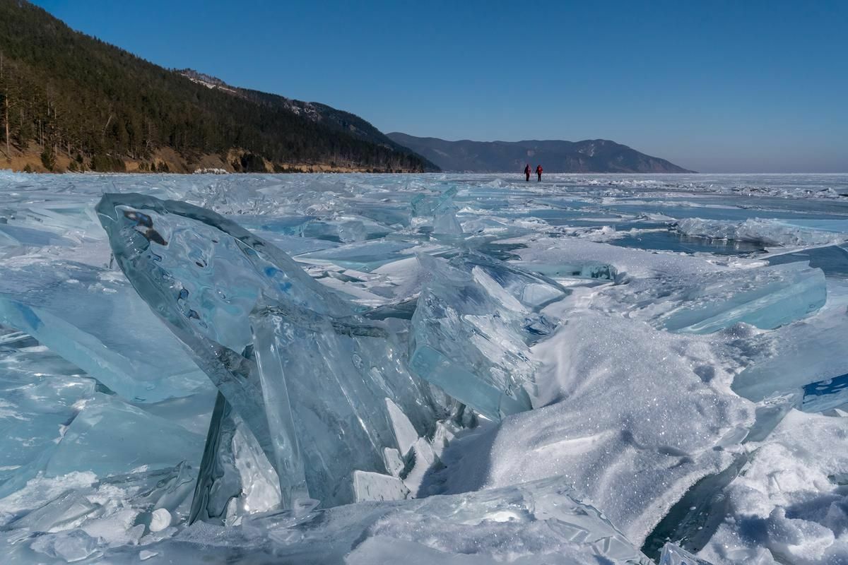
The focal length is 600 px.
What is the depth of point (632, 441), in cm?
136.0
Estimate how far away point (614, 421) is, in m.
1.433
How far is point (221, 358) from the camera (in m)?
1.277
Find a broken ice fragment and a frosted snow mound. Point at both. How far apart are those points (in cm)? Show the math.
Broken ice fragment: at (271, 344), depth ≈ 127.6 cm
Frosted snow mound: at (620, 436), depth ≈ 138.3 cm
Difference across the image ≈ 81.7 cm
Depth difference = 138.3 − 127.6 = 10.7 cm
Total distance = √(difference across the image² + depth difference²) = √(81.7² + 10.7²) = 82.4 cm
